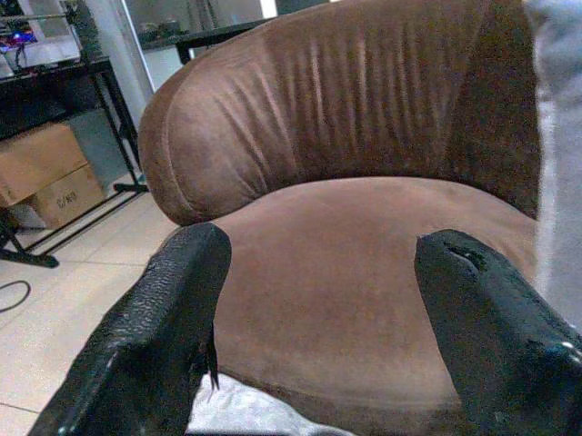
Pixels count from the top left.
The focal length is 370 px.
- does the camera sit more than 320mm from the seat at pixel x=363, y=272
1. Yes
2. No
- 1
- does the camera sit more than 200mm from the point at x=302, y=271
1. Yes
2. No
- 1
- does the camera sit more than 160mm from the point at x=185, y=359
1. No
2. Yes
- 1
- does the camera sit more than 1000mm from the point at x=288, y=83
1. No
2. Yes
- 1
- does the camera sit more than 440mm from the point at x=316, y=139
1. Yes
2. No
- 1
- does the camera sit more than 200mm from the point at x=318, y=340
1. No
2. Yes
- 2
